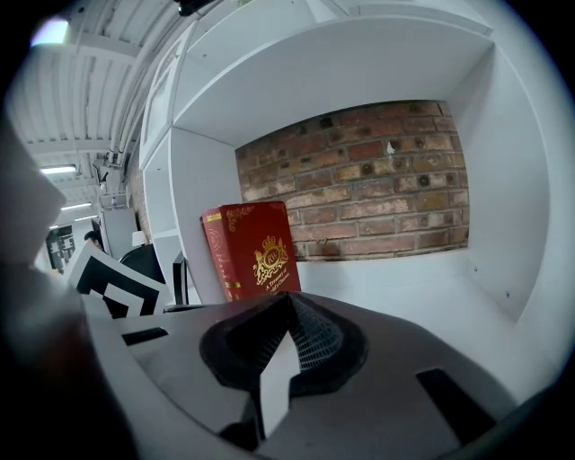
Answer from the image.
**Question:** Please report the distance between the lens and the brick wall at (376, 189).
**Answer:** 14.0 in

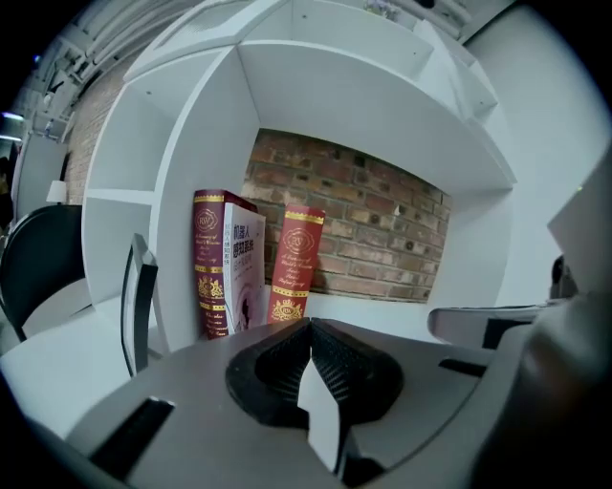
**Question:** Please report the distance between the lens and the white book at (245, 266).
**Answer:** 9.4 in

